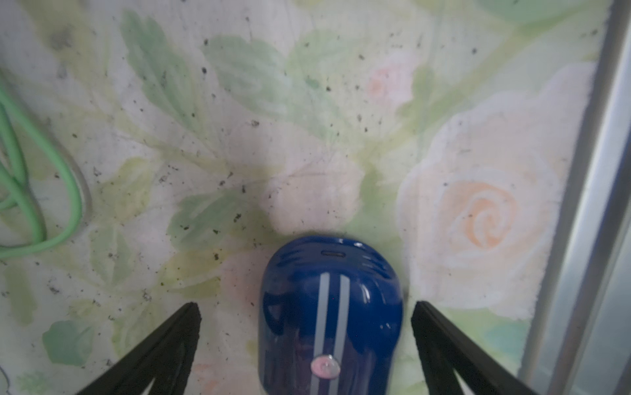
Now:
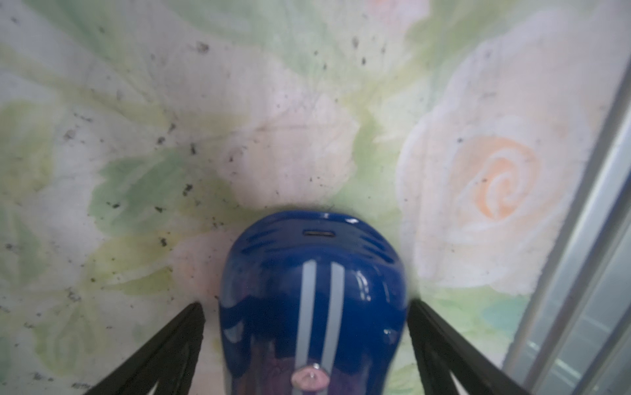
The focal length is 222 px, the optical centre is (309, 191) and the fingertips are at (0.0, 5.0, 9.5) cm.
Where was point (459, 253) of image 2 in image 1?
[455, 276]
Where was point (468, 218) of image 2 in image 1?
[460, 247]
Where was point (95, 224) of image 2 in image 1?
[170, 241]
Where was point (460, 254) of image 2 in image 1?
[456, 277]
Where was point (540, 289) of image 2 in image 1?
[540, 315]
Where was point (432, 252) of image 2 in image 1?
[430, 274]
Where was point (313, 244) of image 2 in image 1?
[328, 261]
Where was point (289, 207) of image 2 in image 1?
[311, 233]
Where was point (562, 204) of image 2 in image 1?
[545, 237]
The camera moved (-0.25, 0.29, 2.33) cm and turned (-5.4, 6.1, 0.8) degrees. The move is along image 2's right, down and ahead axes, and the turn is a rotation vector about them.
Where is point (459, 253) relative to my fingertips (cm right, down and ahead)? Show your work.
Same point in image 1: (455, 276)
Lens distortion: small
Corrected for the turn = (455, 276) rotated by (5.4, -6.1, -0.8) degrees = (421, 247)
Shift in x = 421 - 459 = -38 px
Pixels from centre = 421 - 309 = 112 px
Depth = (focal length * move right - pixels from centre * move ahead) / shift = (222 * (-0.25) - 112 * 2.33) / (-38) = (-55.5 - 260.96) / (-38) = -316.46 / (-38) = 8.3 cm
Right of the camera = (x - centre x) * depth / focal length = (459 - 309) * 8.3 / 222 = 5.6 cm
Down from the camera = (y - centre y) * depth / focal length = (253 - 191) * 8.3 / 222 = 2.3 cm
Offset = (right, down, depth) - fingertips = (5.6, 2.3, 8.3) - (0.0, 5.0, 9.5) = (5.6, -2.7, -1.2) cm
Is that point where the fingertips would close? no
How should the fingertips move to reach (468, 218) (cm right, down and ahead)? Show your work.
Same point in image 1: (460, 247)
Lens distortion: small
Corrected for the turn = (460, 247) rotated by (5.4, -6.1, -0.8) degrees = (426, 221)
Shift in x = 426 - 468 = -42 px
Pixels from centre = 426 - 309 = 117 px
Depth = (focal length * move right - pixels from centre * move ahead) / shift = (222 * (-0.25) - 117 * 2.33) / (-42) = (-55.5 - 272.61) / (-42) = -328.11 / (-42) = 7.8 cm
Right of the camera = (x - centre x) * depth / focal length = (468 - 309) * 7.8 / 222 = 5.6 cm
Down from the camera = (y - centre y) * depth / focal length = (218 - 191) * 7.8 / 222 = 0.9 cm
Offset = (right, down, depth) - fingertips = (5.6, 0.9, 7.8) - (0.0, 5.0, 9.5) = (5.6, -4.1, -1.7) cm
Is that point where the fingertips would close? no
